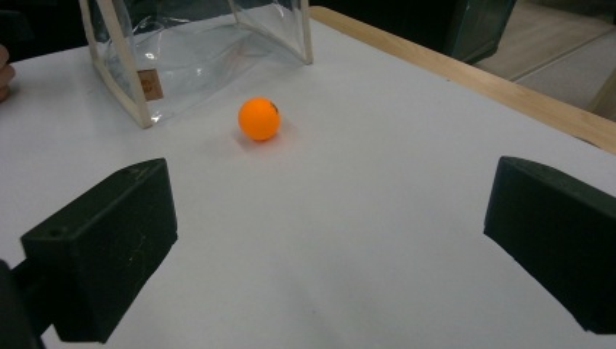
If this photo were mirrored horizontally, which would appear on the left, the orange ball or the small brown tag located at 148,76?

The orange ball

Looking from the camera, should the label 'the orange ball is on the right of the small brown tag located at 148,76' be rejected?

No

